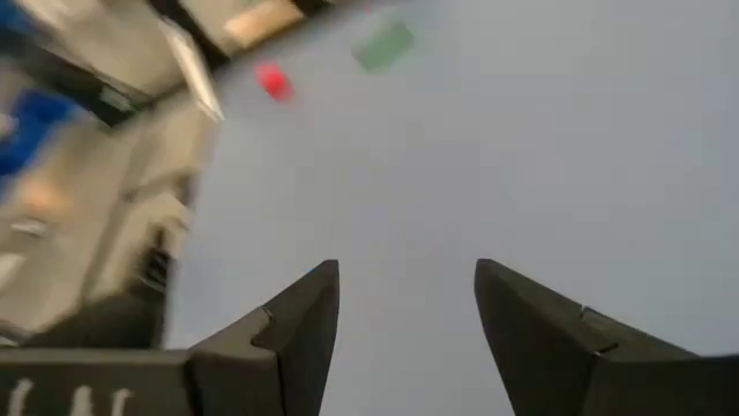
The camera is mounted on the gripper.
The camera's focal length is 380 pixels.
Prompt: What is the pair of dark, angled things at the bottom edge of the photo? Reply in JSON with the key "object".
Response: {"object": "gripper fingers"}

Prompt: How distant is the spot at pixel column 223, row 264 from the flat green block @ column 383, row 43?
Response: around 33.3 centimetres

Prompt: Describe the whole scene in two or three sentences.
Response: A plain grey-blue surface fills most of the view, with two dark gripper fingers reaching in from the bottom. A small red item and a flat green item lie near the top of the surface. The background on the left is blurry, with beige, black and bright blue areas.

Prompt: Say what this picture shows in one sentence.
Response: A robot gripper's two dark fingers are held open over a pale, mostly bare surface, with a small red object and a small green one near its far edge.

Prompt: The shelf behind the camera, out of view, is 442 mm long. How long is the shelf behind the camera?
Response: The shelf is 442 mm long.

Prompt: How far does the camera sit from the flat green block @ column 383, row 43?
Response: around 47.9 centimetres

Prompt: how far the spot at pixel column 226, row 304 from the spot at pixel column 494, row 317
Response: around 32.1 centimetres

